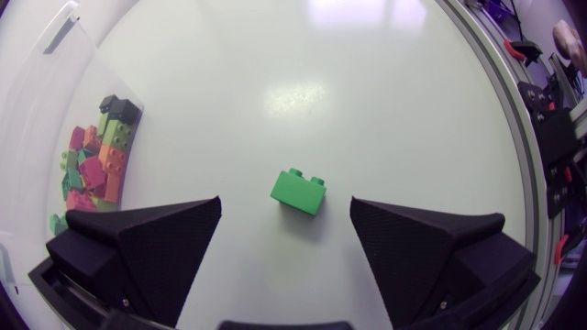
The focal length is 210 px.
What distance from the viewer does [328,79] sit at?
0.628 ft

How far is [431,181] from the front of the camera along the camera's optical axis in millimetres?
142

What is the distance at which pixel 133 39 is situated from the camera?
0.325m

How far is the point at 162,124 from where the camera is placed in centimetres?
21.0

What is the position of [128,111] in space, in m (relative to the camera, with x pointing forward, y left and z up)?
(0.199, 0.191, 0.047)

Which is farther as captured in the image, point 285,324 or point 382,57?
point 382,57

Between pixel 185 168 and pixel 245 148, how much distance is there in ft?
0.210

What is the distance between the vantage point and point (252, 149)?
0.587ft

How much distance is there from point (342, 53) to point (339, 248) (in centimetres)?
18.9

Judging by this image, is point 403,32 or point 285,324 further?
point 403,32

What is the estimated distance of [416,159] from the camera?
0.151 meters

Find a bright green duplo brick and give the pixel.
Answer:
(300, 192)

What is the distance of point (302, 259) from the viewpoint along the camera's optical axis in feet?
0.464

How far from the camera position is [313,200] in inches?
5.01

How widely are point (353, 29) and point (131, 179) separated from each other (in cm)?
31.8

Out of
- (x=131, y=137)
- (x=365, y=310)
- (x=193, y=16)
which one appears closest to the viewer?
(x=365, y=310)

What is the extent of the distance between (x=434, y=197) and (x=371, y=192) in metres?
0.059

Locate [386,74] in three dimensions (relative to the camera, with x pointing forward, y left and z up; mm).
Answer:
(184, -103, 76)
